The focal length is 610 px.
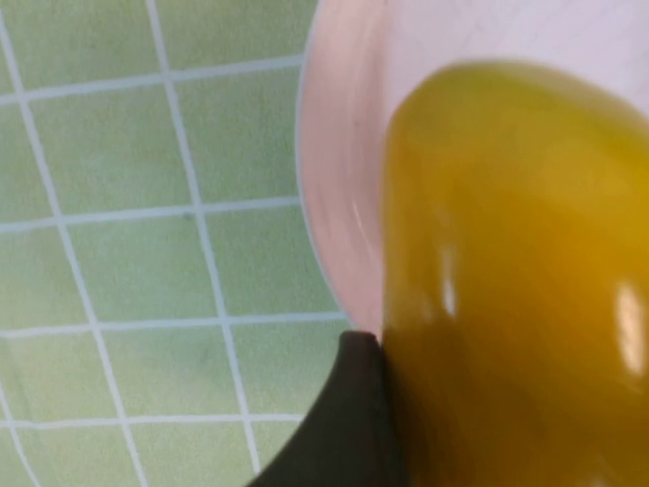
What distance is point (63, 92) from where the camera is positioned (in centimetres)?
18.5

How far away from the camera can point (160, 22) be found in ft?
0.566

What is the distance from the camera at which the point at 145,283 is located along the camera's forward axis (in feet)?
0.674

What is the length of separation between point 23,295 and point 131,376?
0.046 m

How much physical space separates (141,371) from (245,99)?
4.14 inches

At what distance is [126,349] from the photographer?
21.7 cm

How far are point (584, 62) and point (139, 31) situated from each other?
4.70 inches

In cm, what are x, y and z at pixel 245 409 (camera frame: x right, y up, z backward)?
(-2.7, -5.4, -21.8)

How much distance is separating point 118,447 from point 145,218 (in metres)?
0.096

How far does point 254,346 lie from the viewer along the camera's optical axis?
207 mm

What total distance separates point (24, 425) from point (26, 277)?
6.5 centimetres

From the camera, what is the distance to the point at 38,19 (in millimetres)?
178

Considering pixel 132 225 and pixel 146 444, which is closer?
pixel 132 225

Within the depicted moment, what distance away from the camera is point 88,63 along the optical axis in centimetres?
18.1

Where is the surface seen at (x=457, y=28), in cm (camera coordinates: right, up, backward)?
(3.5, 5.8, -15.7)

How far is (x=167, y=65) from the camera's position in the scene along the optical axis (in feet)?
0.579

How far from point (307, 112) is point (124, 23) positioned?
0.204 feet

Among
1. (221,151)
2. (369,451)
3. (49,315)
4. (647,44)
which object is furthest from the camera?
(49,315)

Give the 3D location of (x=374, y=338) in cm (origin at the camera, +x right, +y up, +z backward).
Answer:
(1.0, -1.5, -11.0)

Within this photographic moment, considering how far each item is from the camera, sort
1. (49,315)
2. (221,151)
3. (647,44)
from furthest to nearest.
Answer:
(49,315)
(221,151)
(647,44)

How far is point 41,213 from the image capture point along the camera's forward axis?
0.664 ft

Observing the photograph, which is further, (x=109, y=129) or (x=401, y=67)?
(x=109, y=129)

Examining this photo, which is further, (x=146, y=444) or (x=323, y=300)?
(x=146, y=444)
